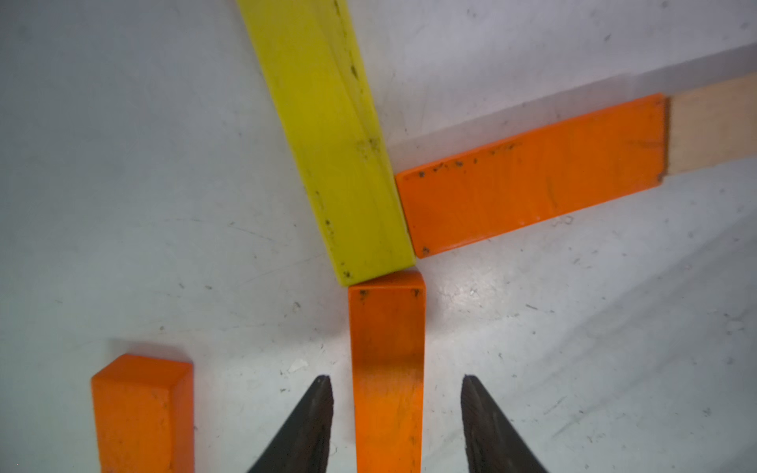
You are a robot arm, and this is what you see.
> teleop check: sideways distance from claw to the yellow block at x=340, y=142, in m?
Left: 0.016 m
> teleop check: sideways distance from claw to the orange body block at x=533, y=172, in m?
Right: 0.046 m
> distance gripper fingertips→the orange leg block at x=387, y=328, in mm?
About 19 mm
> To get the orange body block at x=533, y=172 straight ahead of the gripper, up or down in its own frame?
Up
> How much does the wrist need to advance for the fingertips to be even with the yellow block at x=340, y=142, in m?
About 0.022 m
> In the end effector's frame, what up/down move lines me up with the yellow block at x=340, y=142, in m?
Up: 0.076 m
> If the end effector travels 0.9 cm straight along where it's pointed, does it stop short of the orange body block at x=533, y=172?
Yes
